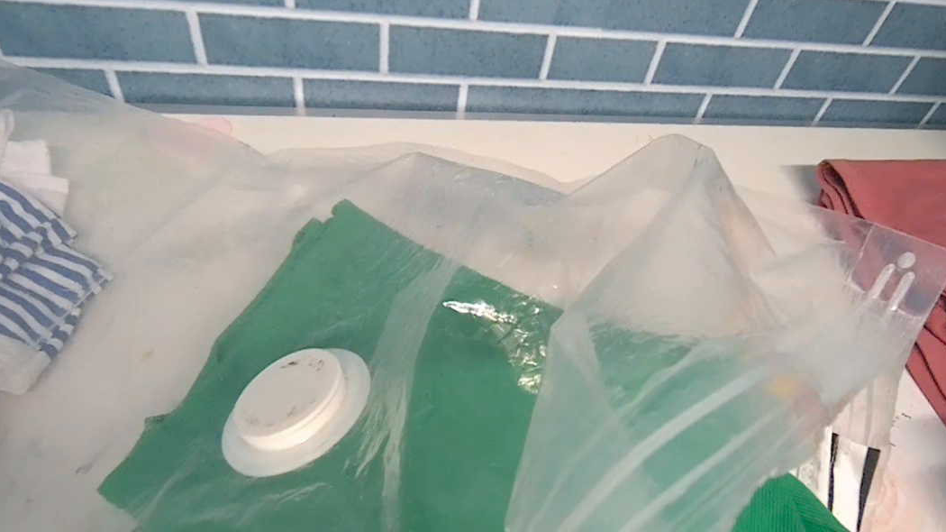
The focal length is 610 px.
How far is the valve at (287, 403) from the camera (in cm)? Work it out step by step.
Physical span ≈ 4.4 cm
Edge pixels: (258, 374), (332, 448)
Span in pixels = √((332 - 258)² + (448 - 374)²) = 105 px
Distance from the camera = focal length · physical span / span in pixels = 610 · 4.4 / 105 = 25.6 cm
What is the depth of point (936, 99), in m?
0.57
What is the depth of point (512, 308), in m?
0.31
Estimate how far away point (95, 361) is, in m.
0.29
